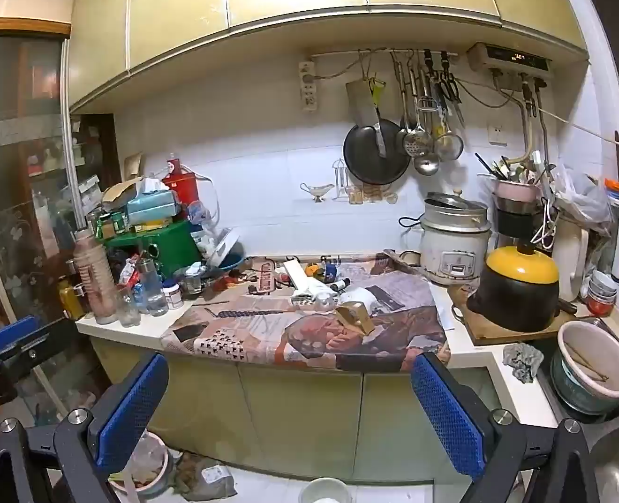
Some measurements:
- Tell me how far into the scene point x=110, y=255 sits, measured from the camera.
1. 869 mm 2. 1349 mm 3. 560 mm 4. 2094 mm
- 1
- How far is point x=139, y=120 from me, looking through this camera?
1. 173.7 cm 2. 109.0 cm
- 2
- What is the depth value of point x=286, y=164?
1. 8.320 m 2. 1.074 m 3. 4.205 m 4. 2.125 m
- 2
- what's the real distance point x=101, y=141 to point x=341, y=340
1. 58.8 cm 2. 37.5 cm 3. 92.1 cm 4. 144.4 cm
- 4
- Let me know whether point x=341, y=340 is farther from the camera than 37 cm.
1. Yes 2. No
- 1
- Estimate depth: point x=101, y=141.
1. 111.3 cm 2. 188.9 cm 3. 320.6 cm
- 1
